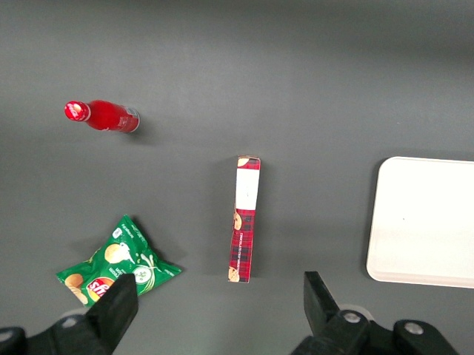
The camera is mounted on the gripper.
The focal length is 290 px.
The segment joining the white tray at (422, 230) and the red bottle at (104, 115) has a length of 64.2 cm.
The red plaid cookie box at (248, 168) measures 3.6 cm across.
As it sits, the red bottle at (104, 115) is 19.0 cm tall.
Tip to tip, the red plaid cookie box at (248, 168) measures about 23.3 cm.
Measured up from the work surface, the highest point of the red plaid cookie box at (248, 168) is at 8.6 cm.
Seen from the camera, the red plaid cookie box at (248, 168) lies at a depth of 50.6 cm.
